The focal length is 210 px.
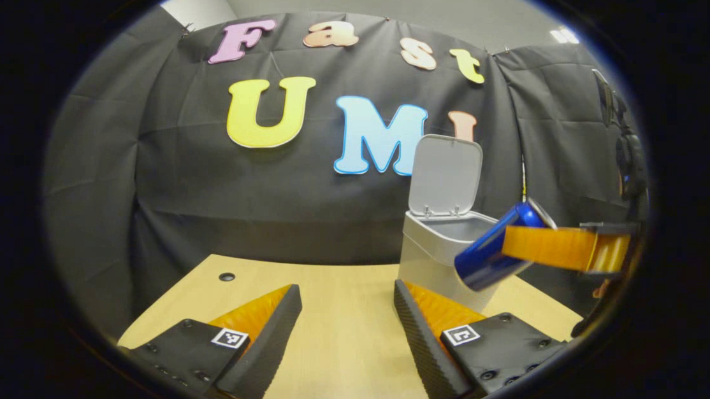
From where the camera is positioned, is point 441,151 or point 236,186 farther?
point 236,186

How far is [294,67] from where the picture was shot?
1.908 feet

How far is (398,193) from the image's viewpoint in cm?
74.7

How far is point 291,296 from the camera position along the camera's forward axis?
0.116m

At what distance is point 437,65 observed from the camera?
67.5 centimetres

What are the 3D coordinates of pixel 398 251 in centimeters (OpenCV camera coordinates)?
(18.3, 24.6, 80.7)

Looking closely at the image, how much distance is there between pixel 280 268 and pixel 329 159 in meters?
0.476

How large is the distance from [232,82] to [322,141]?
460 millimetres

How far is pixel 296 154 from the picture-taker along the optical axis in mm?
651

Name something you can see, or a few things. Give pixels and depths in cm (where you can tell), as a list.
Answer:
- bin (442, 251): 29.3 cm
- can (496, 246)

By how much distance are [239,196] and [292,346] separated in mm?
573

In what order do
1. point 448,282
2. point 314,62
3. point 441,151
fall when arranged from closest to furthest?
point 448,282 < point 441,151 < point 314,62

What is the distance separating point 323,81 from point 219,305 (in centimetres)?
88.7

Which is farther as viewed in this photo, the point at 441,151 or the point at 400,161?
the point at 400,161

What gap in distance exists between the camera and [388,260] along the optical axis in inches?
31.95

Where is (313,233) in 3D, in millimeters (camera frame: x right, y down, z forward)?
(-149, 141, 724)

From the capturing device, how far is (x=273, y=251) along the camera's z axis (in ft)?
2.332

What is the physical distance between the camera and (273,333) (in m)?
0.072
